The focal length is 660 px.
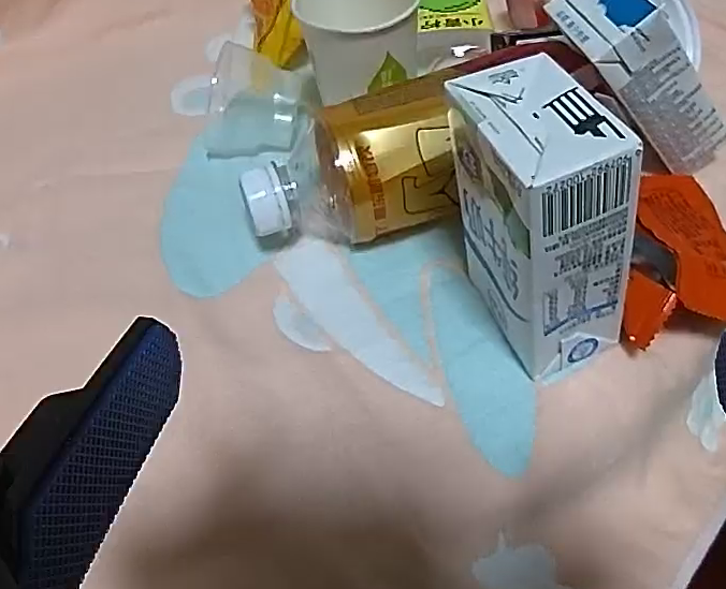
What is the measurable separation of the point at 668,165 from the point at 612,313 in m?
0.12

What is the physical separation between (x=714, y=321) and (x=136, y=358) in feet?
0.82

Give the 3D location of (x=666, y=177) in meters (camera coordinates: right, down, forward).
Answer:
(0.161, -0.058, 0.324)

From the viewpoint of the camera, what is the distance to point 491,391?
258 millimetres

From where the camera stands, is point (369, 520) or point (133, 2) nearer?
point (369, 520)

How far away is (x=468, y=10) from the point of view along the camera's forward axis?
395mm

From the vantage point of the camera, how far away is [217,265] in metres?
0.32

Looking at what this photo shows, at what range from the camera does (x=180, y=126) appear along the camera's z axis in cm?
40.4

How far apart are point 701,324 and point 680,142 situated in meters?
0.10

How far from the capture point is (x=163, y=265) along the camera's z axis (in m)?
0.32

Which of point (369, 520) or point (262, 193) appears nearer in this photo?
point (369, 520)

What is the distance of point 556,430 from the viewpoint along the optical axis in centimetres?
24.4

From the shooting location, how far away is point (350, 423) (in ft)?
0.83

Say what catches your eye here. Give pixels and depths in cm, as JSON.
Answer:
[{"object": "tall white milk carton", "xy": [545, 223], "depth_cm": 19.2}, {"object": "peach towel-covered tabletop", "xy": [38, 132], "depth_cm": 41.0}]

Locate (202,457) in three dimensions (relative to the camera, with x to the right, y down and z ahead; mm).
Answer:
(-61, 64, 244)

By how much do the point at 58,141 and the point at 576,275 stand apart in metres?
0.34

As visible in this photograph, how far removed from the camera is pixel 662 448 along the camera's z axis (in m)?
0.28

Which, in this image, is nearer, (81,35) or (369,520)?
(369,520)
